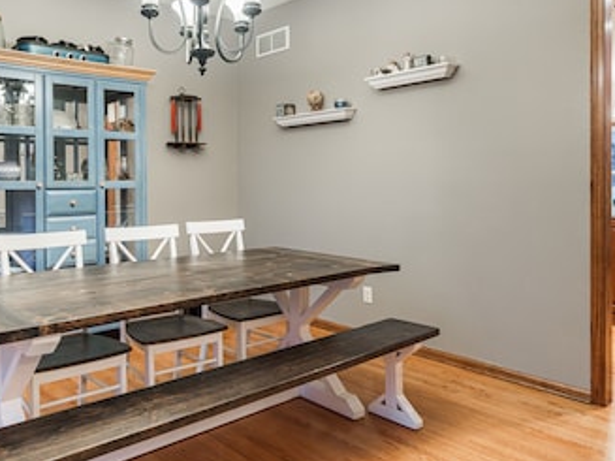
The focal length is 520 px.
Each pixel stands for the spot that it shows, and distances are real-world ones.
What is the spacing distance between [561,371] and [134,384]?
7.39ft

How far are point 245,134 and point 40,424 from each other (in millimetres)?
3392

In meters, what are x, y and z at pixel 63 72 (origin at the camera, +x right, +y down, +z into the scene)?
(-1.58, -1.02, 3.06)

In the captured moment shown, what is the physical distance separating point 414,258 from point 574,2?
165cm

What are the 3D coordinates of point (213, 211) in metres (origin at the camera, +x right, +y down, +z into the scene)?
(-0.85, -0.17, 4.45)

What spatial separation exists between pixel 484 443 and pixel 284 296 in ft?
3.66

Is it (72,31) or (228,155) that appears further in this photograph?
(228,155)

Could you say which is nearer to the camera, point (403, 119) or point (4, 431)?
point (4, 431)

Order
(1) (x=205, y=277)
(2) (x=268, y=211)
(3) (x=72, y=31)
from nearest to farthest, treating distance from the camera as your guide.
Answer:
(1) (x=205, y=277) < (3) (x=72, y=31) < (2) (x=268, y=211)

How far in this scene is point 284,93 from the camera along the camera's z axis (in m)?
4.20

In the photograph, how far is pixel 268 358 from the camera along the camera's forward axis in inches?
87.4

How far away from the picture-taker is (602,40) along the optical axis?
2.77 metres

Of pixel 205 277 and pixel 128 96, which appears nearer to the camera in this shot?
pixel 205 277

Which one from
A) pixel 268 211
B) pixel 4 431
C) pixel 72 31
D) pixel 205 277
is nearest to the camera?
pixel 4 431

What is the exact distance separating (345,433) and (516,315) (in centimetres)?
128

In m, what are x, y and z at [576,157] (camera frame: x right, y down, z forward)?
(1.32, -0.38, 2.89)

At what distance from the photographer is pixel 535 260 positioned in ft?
10.1

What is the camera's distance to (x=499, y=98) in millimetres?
3116

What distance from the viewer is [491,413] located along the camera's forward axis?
9.06ft

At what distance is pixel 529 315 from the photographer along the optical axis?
3.11 m

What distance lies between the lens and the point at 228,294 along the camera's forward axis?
76.0 inches

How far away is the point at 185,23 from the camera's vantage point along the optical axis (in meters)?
2.19

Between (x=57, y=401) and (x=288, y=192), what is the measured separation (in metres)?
2.44
